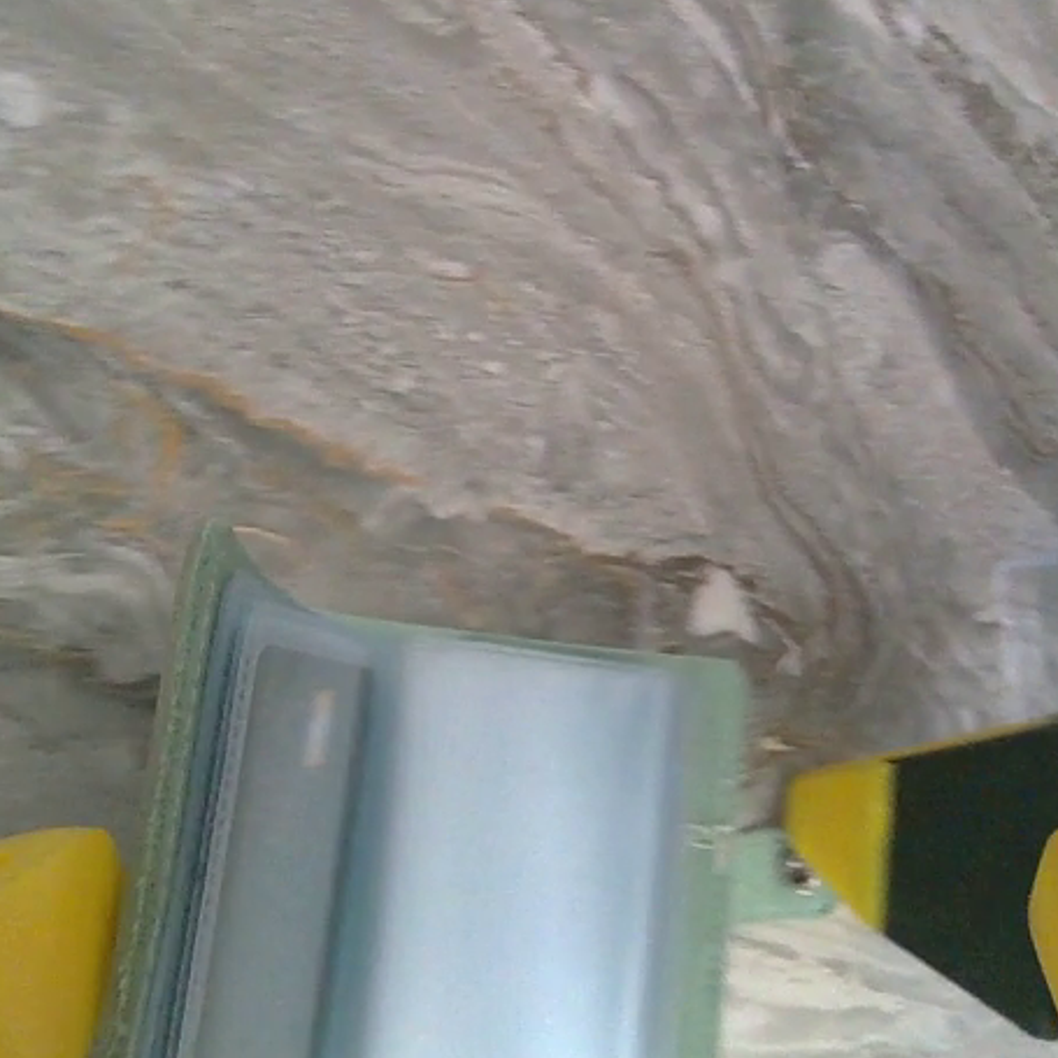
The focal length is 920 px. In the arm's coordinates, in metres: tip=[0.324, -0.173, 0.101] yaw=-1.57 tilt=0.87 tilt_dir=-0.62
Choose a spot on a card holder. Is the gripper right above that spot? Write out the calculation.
Card holder: pixel (484, 840)
Going straight down, the gripper lands at: (323, 828)
Error right in the picture ≈ 0.025 m
Error up in the picture ≈ -0.002 m
Picture right, in the arm's axes = (cos(yaw), sin(yaw)) = (cos(-1.57), sin(-1.57)) = (0.001, -1.000)
Picture up, in the arm's axes = (-sin(yaw), cos(yaw)) = (1.000, 0.001)
Move = error right * picture right + error up * picture up = 0.025 * (0.001, -1.000) + (-0.002) * (1.000, 0.001) = (-0.002, -0.025) m
Goal = tip + move = (0.324, -0.173) + (-0.002, -0.025) = (0.322, -0.198) m
Distance to move = sqrt((-0.002)^2 + (-0.025)^2) = 0.025 m
Lined up (within 0.02 m)? 0.025 >= 0.02, so no
